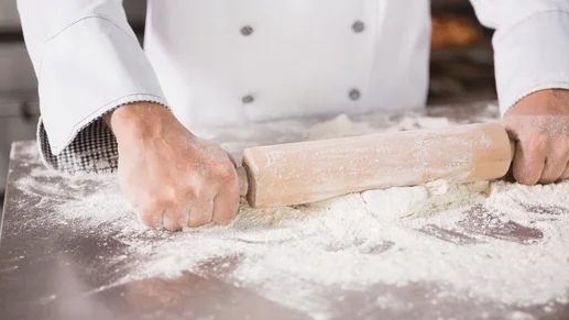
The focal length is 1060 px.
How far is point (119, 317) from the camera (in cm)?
89.0
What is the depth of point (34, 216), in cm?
107.3
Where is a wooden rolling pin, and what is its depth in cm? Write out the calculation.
Pixel: (372, 163)
Opposite edges: (240, 178), (511, 147)
Apparent span = sqrt((511 - 240)**2 + (178 - 147)**2) = 273 px
Real span ~ 27.5 cm
Depth = focal length * real span / apparent span = 1060 * 27.5 / 273 = 106.8 cm
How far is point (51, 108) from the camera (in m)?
1.110
